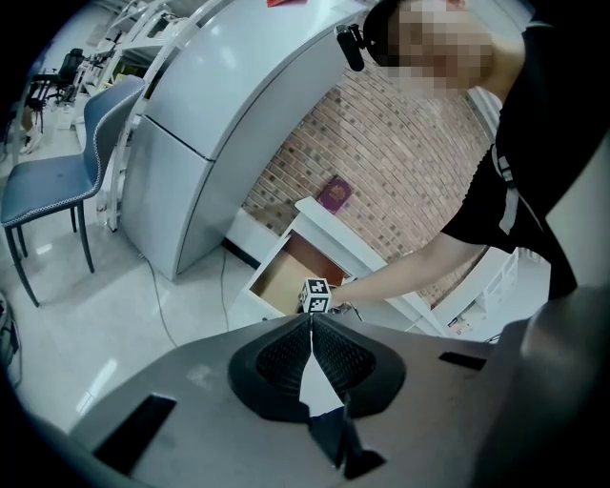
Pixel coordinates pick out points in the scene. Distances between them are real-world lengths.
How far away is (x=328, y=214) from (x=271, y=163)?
52.7cm

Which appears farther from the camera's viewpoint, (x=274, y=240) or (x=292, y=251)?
(x=274, y=240)

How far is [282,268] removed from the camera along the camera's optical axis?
55.5 cm

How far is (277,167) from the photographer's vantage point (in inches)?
35.16

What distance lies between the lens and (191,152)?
344 mm

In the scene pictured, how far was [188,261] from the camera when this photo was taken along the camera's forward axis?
0.67 metres

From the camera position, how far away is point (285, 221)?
1031mm

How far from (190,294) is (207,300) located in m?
0.10

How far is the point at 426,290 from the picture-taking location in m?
1.18

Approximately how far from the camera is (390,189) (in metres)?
0.90

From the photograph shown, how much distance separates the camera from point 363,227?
39.94 inches

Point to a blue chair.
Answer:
[43, 181]

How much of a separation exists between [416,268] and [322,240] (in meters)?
0.29

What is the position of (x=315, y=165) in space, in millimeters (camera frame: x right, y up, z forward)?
(51, 514, 879)

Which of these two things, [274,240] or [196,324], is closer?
[196,324]

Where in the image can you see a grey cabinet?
(220,114)

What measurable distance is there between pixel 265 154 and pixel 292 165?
0.730 ft

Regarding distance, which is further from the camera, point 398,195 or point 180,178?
point 398,195

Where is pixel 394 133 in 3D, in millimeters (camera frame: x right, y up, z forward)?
(585, 749, 757)
